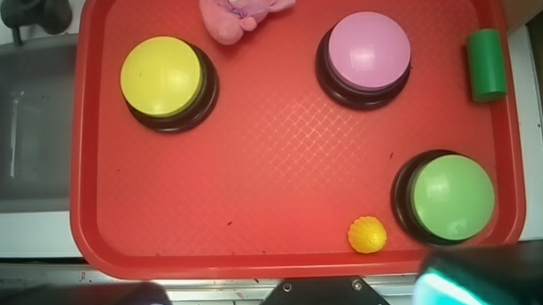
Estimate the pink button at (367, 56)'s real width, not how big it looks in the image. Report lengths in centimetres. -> Roughly 7.2 centimetres.
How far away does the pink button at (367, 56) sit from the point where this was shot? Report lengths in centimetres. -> Roughly 27.8 centimetres.
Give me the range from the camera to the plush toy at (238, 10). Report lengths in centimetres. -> Roughly 28.3 centimetres.
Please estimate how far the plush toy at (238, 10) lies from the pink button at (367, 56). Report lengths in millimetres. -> Roughly 122 millimetres.
